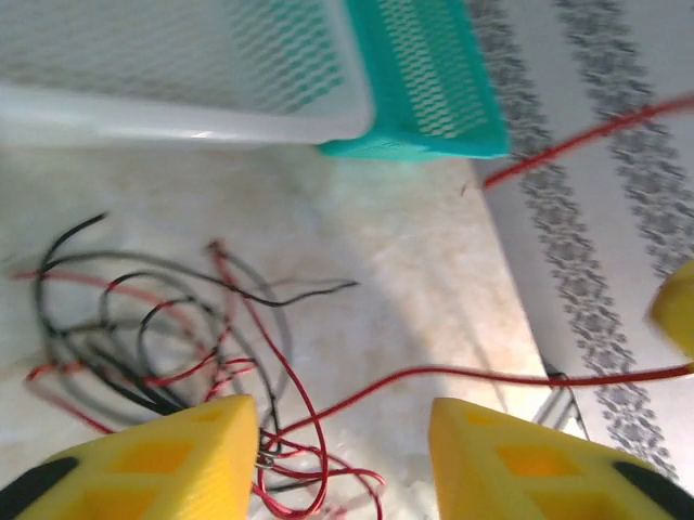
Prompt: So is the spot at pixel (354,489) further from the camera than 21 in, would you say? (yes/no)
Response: No.

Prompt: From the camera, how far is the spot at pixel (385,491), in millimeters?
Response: 369 mm.

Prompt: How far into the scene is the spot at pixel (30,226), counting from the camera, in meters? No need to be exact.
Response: 0.24 m.

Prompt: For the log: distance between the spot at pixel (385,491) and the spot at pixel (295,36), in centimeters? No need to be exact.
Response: 39 cm.

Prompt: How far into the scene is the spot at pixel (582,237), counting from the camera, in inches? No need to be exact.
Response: 26 in.

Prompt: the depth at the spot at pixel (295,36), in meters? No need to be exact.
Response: 0.34 m.

